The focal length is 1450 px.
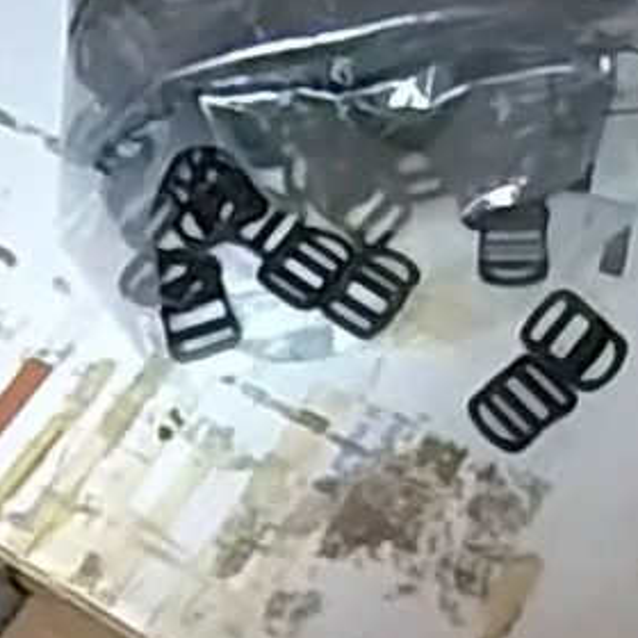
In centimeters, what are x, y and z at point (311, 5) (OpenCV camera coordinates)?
(-0.3, -12.7, 58.2)

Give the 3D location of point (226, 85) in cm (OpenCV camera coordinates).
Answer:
(-3.5, -8.9, 55.3)

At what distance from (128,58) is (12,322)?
111 millimetres

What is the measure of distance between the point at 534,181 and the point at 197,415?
0.148 metres

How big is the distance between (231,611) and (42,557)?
0.226 ft

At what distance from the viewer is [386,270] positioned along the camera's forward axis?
0.546 meters

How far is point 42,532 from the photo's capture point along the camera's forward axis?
20.16 inches

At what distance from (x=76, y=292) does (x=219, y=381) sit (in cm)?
6.8

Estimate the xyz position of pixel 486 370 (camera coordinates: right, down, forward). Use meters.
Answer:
(0.060, 0.018, 0.519)

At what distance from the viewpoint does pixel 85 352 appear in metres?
0.543

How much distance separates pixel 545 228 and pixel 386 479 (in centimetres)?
11.0

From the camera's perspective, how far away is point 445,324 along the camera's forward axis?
20.91 inches

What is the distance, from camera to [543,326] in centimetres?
52.2

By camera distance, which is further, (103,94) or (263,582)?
(103,94)

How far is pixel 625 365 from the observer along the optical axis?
0.517 metres

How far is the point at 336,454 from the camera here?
51.4 centimetres

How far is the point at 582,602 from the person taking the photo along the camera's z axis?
483mm

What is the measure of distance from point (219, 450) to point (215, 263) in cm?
7.2

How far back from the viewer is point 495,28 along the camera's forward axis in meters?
0.532
